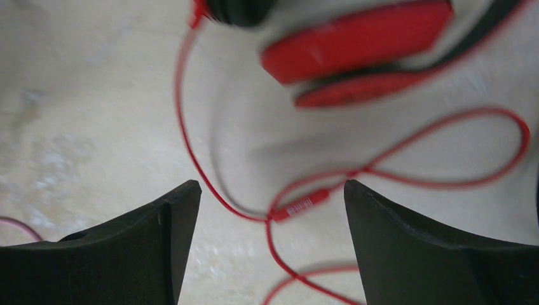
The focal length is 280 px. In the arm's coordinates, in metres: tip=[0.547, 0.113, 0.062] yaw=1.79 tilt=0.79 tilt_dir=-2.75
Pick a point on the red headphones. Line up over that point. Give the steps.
Red headphones: pixel (339, 55)
Where the gripper would land: (283, 170)
Error right in the picture ≈ 0.032 m
Error up in the picture ≈ 0.058 m
Picture right, in the arm's axes = (cos(yaw), sin(yaw)) = (cos(1.79), sin(1.79)) = (-0.217, 0.976)
Picture up, in the arm's axes = (-sin(yaw), cos(yaw)) = (-0.976, -0.217)
Move = error right · picture right + error up · picture up = 0.032 · (-0.217, 0.976) + 0.058 · (-0.976, -0.217) = (-0.064, 0.019) m
New position = tip + move = (0.547, 0.113) + (-0.064, 0.019) = (0.483, 0.132) m
Length of the move = √((-0.064)² + 0.019²) = 0.067 m
Lined up before the move (within 0.02 m)? 0.067 ≥ 0.02, so no
